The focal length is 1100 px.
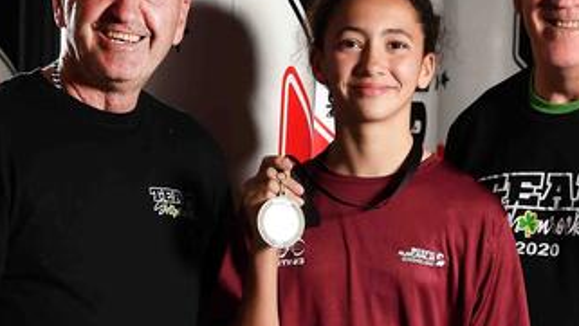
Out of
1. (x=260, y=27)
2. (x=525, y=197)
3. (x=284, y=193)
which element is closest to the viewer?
(x=284, y=193)

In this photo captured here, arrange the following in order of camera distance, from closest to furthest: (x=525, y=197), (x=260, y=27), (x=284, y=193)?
1. (x=284, y=193)
2. (x=525, y=197)
3. (x=260, y=27)

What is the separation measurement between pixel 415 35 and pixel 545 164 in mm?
350

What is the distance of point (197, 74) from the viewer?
229cm

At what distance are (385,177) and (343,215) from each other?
10 cm

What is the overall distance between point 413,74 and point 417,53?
4 centimetres

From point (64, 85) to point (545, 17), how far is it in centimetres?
86

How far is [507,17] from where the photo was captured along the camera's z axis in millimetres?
4529

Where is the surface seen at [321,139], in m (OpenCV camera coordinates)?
(0.08, -0.06, 2.61)

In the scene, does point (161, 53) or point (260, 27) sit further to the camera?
point (260, 27)

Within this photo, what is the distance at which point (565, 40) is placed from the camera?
195cm

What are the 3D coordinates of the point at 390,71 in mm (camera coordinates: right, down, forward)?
(168, -153, 1821)

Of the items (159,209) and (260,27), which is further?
(260,27)

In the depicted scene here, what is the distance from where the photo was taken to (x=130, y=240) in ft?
5.78

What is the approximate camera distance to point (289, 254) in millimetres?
1795

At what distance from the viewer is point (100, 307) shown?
1728mm

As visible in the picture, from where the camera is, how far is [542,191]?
1944 mm

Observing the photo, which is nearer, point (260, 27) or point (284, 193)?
point (284, 193)

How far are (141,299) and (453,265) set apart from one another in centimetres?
51

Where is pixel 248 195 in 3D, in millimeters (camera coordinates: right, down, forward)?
(-63, 50, 1689)

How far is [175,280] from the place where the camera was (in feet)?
5.93

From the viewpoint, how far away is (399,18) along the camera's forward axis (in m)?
1.85

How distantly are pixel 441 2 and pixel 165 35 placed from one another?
2.54 m
